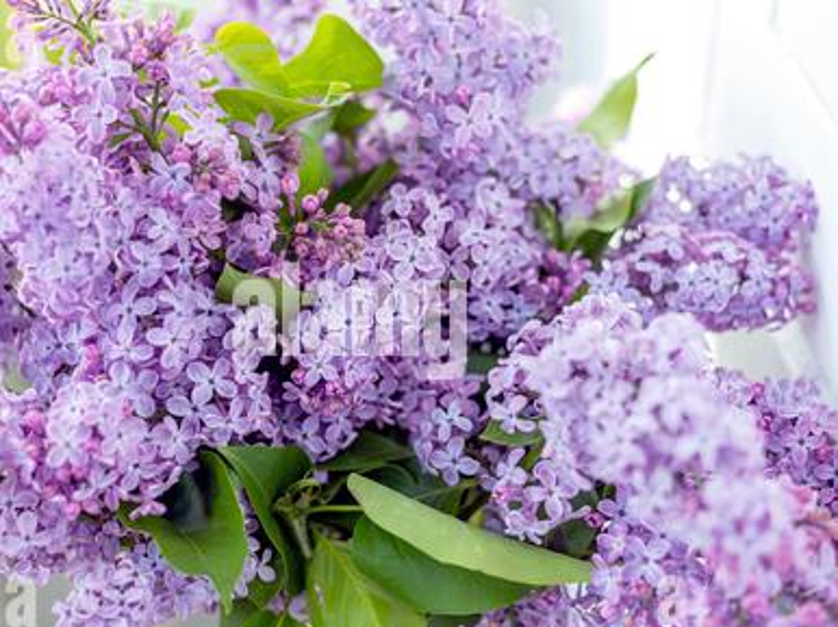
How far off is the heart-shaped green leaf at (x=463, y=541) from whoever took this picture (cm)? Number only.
65.8
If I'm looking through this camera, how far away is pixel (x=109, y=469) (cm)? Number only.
64.7
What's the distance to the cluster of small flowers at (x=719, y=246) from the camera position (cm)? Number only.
74.2
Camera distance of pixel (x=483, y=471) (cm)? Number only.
71.1
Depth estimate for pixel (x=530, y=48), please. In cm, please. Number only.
76.8
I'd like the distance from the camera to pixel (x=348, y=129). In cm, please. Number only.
80.5
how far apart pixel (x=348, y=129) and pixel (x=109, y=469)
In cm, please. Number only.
21.5
